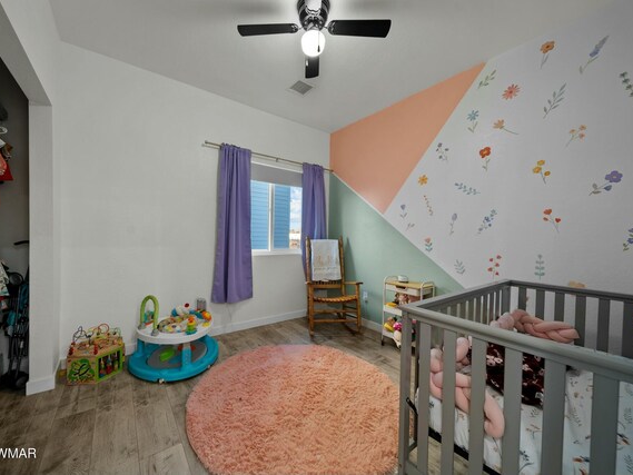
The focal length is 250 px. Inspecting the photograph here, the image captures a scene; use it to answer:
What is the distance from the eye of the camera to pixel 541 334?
158 cm

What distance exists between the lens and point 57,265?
5.64 ft

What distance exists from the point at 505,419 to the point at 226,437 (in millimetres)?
1309

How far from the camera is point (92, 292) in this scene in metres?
1.97

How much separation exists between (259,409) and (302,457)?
420 mm

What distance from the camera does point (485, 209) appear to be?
86.3 inches

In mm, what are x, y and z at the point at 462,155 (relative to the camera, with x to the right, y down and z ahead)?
(1283, -732, 2333)

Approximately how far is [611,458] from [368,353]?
72.0 inches

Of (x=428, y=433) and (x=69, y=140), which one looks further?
(x=69, y=140)

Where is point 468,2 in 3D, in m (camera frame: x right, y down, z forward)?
(0.94, -1.46, 1.64)

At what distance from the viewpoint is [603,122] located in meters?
1.71

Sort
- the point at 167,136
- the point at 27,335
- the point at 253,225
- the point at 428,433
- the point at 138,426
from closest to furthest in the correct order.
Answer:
the point at 428,433 → the point at 138,426 → the point at 27,335 → the point at 167,136 → the point at 253,225

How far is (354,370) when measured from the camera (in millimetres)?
2084

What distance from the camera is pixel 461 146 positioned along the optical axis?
2.34m

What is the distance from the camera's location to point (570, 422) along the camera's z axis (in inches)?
39.9

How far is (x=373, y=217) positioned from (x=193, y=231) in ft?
6.62

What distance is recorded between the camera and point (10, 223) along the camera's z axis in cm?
169

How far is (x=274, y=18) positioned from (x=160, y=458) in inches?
106

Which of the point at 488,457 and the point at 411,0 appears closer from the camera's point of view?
the point at 488,457

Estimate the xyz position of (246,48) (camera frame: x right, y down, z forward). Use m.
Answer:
(-0.56, -1.49, 1.96)

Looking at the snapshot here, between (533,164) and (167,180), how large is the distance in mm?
3028

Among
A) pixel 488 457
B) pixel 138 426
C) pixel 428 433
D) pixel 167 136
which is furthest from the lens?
pixel 167 136

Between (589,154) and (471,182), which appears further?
(471,182)
